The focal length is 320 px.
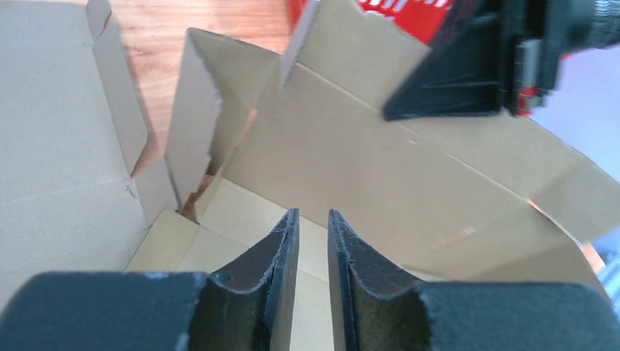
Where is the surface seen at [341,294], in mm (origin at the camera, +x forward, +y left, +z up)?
(91, -7, -33)

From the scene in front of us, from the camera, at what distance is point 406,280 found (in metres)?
0.074

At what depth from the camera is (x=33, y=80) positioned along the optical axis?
33.5 centimetres

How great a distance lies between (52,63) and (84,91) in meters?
0.047

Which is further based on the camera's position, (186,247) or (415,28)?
(415,28)

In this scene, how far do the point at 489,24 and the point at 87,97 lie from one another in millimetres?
394

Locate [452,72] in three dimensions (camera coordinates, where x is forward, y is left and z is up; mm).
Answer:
(208, -91, 70)

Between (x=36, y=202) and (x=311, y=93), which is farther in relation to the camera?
(x=36, y=202)

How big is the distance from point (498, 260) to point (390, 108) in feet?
0.762

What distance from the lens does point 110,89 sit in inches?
13.73

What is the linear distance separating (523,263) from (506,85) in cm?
22.0

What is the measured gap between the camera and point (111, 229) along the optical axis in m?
0.307

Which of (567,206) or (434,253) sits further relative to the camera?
(434,253)

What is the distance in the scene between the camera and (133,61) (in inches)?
15.35

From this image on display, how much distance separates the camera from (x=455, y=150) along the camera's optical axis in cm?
26.0

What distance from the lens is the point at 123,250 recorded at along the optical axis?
0.999ft

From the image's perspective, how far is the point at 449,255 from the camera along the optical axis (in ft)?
1.199
